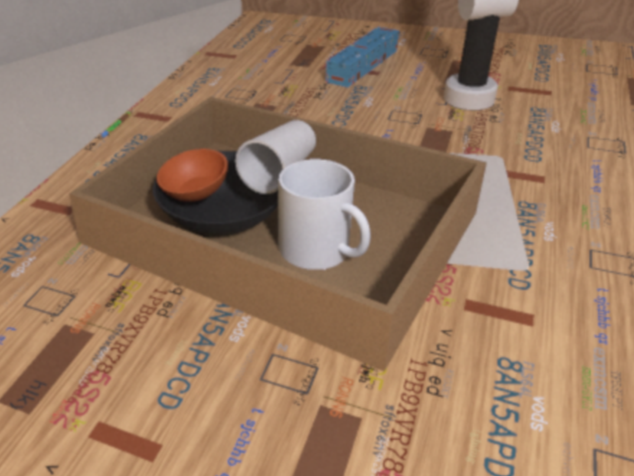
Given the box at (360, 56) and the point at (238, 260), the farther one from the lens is the box at (360, 56).
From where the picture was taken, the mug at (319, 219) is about 715 millimeters away.
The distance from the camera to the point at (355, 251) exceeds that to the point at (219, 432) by 154 millimeters.
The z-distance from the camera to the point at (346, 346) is 653 millimeters.
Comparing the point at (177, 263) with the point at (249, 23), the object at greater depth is the point at (249, 23).
